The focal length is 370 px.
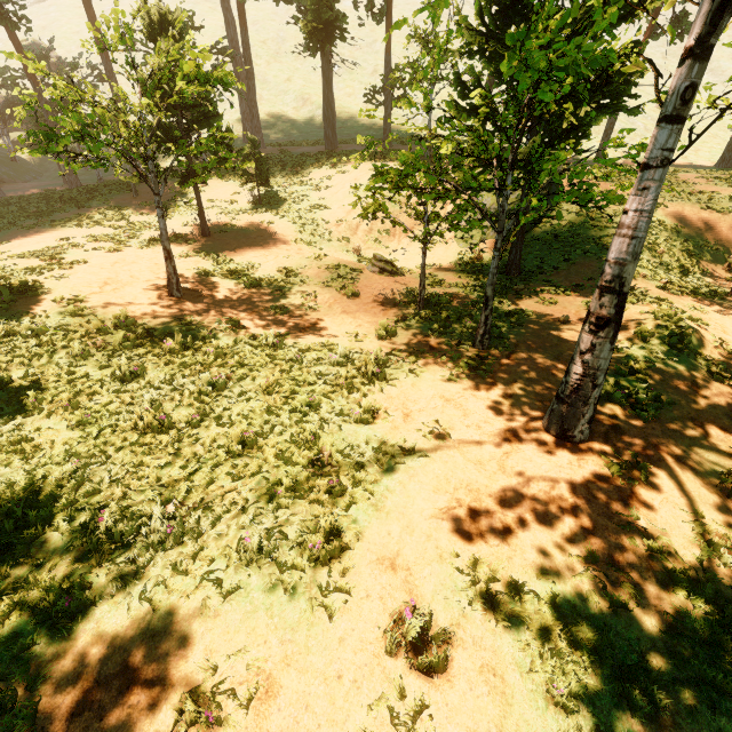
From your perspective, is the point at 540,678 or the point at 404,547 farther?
the point at 404,547

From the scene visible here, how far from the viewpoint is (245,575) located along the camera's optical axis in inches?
181

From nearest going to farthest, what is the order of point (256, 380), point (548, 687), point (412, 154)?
1. point (548, 687)
2. point (412, 154)
3. point (256, 380)

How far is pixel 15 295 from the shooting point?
1102 cm

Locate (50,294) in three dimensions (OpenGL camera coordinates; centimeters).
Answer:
(-971, 220, -1128)

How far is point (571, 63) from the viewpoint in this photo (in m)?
5.29

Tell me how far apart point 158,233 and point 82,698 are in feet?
65.4

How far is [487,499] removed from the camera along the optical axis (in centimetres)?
594

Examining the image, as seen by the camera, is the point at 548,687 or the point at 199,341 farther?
the point at 199,341

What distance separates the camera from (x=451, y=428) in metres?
7.43

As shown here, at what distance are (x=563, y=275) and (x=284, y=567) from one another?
659 inches

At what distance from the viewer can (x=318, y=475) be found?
616cm

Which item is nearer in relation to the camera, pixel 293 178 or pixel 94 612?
pixel 94 612

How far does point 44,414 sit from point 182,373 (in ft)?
8.42

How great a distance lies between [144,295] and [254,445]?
8.57 meters

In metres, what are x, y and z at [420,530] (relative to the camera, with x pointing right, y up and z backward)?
(0.79, -2.39, -5.33)

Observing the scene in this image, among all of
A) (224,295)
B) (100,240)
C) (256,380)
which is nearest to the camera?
(256,380)

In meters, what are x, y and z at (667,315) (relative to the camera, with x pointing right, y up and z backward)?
(8.70, 1.47, -10.57)

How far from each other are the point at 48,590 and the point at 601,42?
11687 millimetres

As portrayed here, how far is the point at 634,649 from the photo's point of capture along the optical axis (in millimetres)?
4336

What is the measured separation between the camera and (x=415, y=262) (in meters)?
19.4

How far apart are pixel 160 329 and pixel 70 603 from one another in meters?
7.74

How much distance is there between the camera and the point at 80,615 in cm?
414
